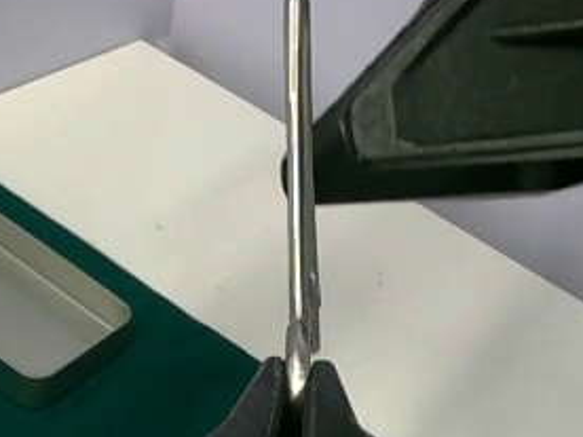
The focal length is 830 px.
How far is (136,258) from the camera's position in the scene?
2.020 feet

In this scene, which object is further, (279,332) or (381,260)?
(381,260)

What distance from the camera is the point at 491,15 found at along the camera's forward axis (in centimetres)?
15.6

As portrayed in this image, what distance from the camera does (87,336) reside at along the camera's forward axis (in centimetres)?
54.9

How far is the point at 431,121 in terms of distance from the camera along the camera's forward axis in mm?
152

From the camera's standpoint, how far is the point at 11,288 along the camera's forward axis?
564 mm

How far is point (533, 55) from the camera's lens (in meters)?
0.16

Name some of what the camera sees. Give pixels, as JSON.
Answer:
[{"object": "slim steel clamp", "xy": [296, 81]}]

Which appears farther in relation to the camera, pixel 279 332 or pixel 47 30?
pixel 47 30

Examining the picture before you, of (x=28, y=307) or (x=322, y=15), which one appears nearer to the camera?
(x=28, y=307)

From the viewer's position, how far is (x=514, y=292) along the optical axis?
0.70m

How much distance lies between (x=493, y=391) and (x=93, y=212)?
0.33m

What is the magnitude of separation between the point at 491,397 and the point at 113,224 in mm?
312

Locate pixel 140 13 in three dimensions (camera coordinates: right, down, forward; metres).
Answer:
(-0.147, -0.200, 0.835)

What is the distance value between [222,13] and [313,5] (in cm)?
10.9

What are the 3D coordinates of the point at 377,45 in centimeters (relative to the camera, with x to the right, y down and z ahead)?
(7.9, -15.7, 76.4)

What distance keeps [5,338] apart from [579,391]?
0.42m

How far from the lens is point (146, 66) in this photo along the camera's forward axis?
823mm
